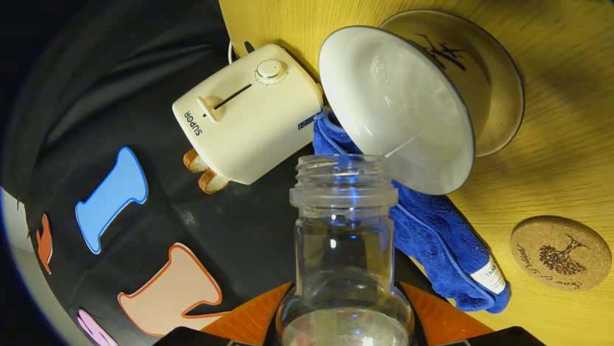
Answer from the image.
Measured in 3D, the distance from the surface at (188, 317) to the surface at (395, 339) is 50.4cm.
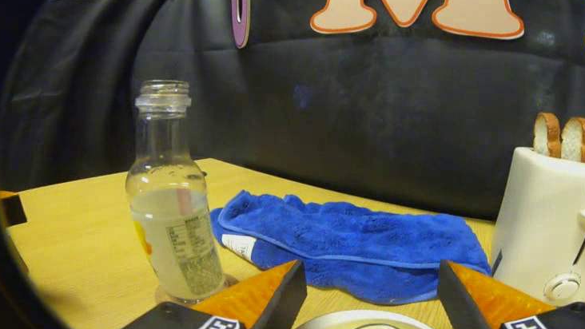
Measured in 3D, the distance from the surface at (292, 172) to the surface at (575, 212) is 55.2cm.
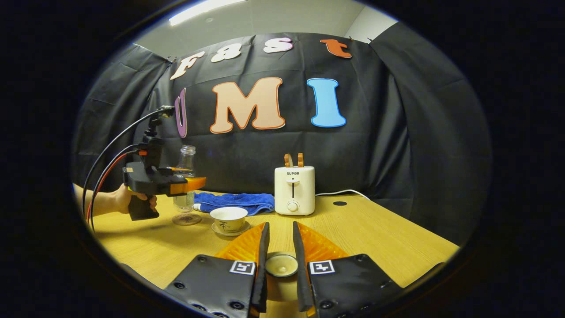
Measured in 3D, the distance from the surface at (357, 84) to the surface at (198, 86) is 93.5cm.
